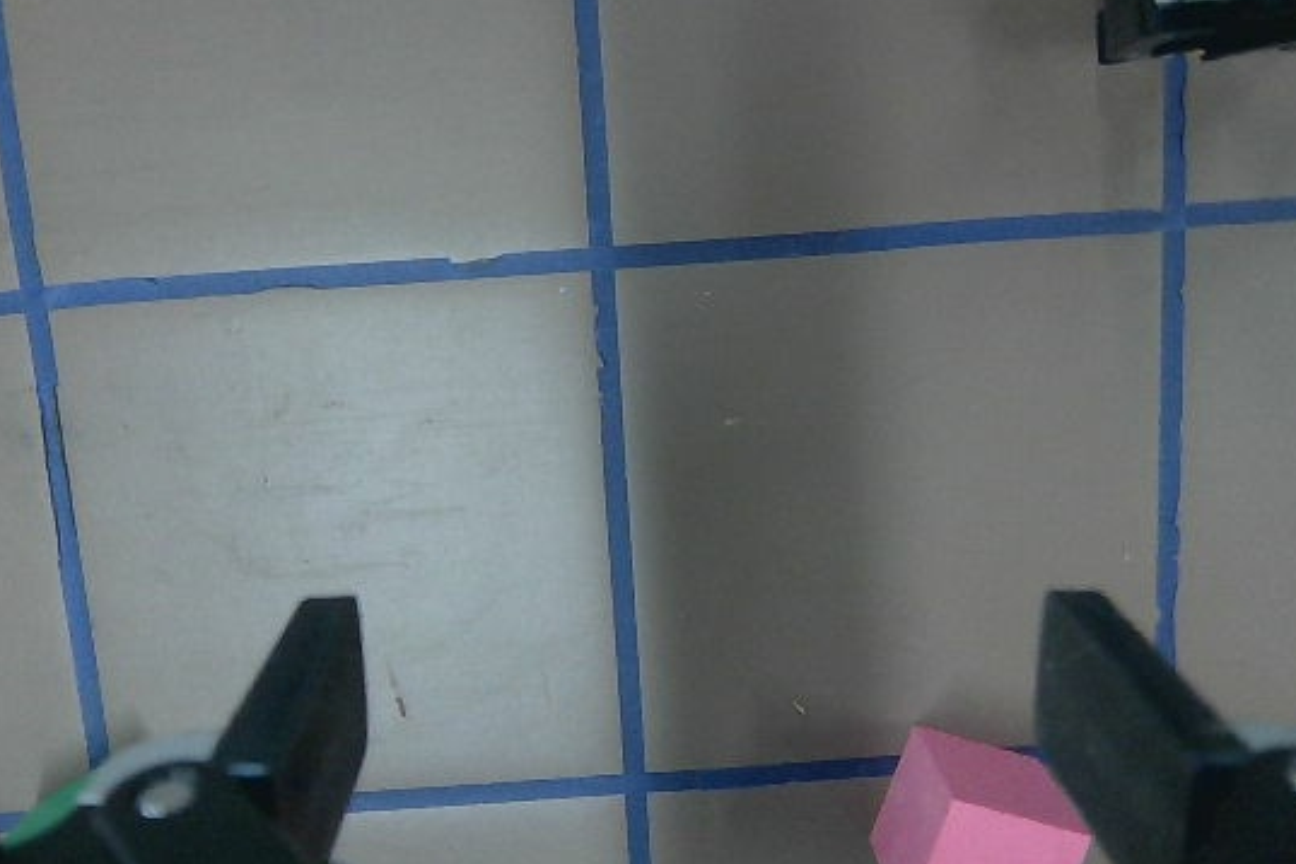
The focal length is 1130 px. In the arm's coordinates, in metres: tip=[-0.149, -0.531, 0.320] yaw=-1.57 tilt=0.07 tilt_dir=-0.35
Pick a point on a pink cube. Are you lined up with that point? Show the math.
Pink cube: pixel (981, 843)
Spot straight below the gripper: (644, 332)
Gap right in the image ≈ 0.130 m
Gap up in the image ≈ -0.199 m
Image right, in the arm's axes = (cos(yaw), sin(yaw)) = (cos(-1.57), sin(-1.57)) = (0.001, -1.000)
Image up, in the arm's axes = (-sin(yaw), cos(yaw)) = (1.000, 0.001)
Move = gap right * image right + gap up * image up = 0.130 * (0.001, -1.000) + (-0.199) * (1.000, 0.001) = (-0.199, -0.130) m
Goal = tip + move = (-0.149, -0.531) + (-0.199, -0.130) = (-0.348, -0.661) m
Distance to move = sqrt((-0.199)^2 + (-0.130)^2) = 0.238 m
Lined up (within 0.02 m)? 0.238 >= 0.02, so no
